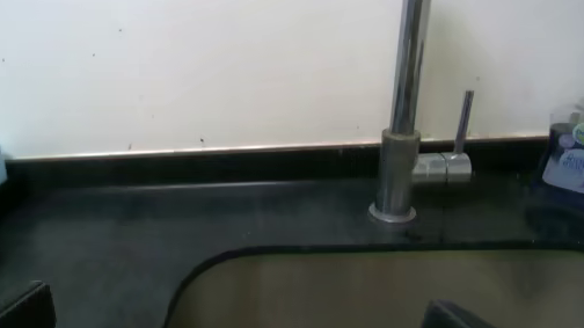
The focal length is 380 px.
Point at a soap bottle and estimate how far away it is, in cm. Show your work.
Pixel: (581, 155)
Edges: (574, 104), (574, 199)
Size in the image = 199 - 104 = 95 px
Actual size ≈ 10.5 cm
Depth = focal length · actual size / size in the image = 380 · 10.5 / 95 = 42.0 cm
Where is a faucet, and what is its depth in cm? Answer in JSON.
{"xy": [407, 103], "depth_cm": 37.6}
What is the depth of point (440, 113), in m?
0.49
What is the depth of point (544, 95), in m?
0.47
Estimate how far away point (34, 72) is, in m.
0.49
